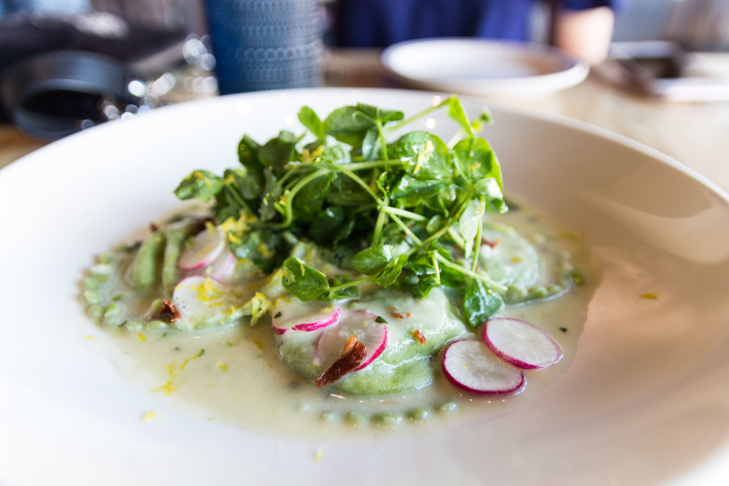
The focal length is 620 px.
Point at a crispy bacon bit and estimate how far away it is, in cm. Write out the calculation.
Position in the image: (343, 362)
Edge pixels: (317, 386), (362, 344)
Apparent size = √((362 - 317)² + (386 - 344)²) = 62 px
Physical size ≈ 1.9 cm
Depth = focal length · physical size / apparent size = 620 · 1.9 / 62 = 19.0 cm
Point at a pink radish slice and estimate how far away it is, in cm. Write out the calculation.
Position in the image: (479, 368)
Edge pixels: (443, 354), (520, 387)
Apparent size = √((520 - 443)² + (387 - 354)²) = 84 px
Physical size ≈ 2.7 cm
Depth = focal length · physical size / apparent size = 620 · 2.7 / 84 = 19.9 cm
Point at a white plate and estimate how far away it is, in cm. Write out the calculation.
Position in the image: (484, 66)
Edge pixels: (382, 60), (586, 73)
Apparent size = √((586 - 382)² + (73 - 60)²) = 204 px
Physical size ≈ 14.1 cm
Depth = focal length · physical size / apparent size = 620 · 14.1 / 204 = 42.9 cm
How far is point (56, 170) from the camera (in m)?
0.25
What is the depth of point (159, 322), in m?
0.22
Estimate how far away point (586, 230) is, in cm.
26.2
